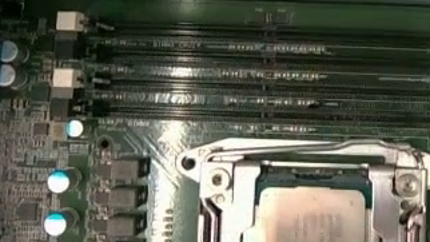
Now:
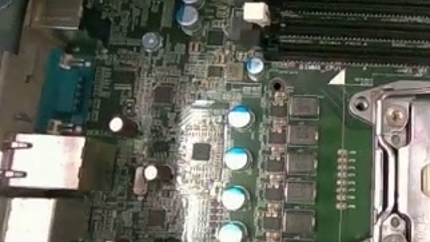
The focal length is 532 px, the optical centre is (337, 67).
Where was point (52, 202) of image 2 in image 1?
out of view
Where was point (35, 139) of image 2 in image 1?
out of view
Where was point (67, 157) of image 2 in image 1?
out of view
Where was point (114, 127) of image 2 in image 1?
out of view
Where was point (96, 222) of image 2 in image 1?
out of view
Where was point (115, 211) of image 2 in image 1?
out of view
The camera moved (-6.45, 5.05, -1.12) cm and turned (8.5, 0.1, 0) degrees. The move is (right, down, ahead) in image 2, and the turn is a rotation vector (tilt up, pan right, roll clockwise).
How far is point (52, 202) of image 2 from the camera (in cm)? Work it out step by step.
In image 1: out of view, so can't triangulate
Estimated depth ≈ 16.3 cm
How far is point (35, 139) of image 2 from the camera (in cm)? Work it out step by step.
In image 1: out of view, so can't triangulate
Estimated depth ≈ 16.6 cm
